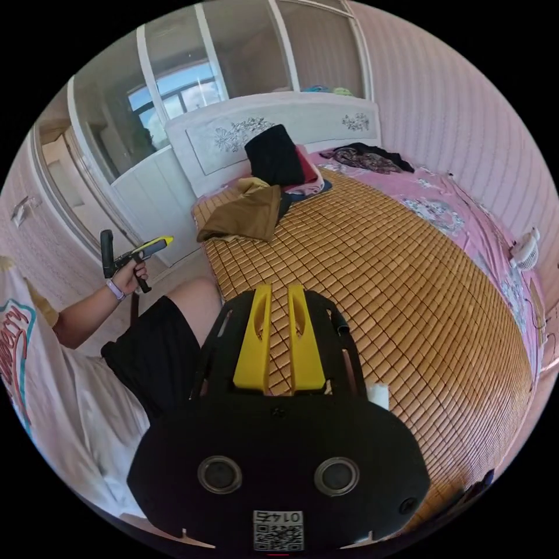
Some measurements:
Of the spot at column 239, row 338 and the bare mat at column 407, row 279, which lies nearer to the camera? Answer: Should be the spot at column 239, row 338.
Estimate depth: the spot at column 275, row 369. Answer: Approximately 31.1cm.
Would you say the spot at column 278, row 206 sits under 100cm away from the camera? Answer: Yes.
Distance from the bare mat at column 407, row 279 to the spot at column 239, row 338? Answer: It comes to 47.1cm.
